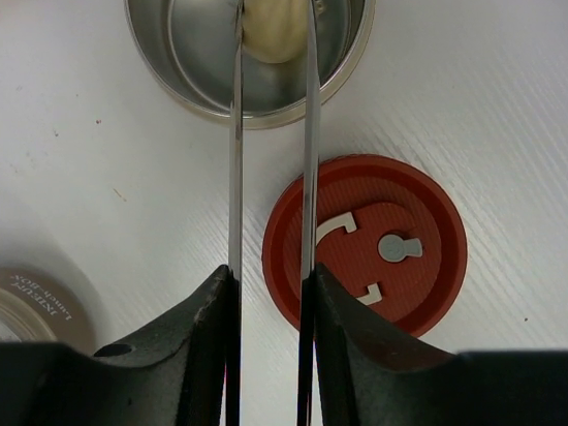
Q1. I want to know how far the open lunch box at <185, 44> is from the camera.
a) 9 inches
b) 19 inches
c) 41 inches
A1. a

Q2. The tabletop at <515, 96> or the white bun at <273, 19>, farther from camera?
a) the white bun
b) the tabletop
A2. b

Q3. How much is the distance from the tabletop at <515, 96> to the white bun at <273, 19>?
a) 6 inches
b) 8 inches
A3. a

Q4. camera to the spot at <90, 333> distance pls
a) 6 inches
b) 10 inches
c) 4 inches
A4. b

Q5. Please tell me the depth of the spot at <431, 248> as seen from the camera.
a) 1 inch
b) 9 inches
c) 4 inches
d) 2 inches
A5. b

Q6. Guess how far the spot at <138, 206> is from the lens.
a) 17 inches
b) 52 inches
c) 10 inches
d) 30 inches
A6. c

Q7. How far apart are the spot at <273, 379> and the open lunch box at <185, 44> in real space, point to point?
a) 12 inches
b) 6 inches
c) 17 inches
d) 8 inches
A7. d

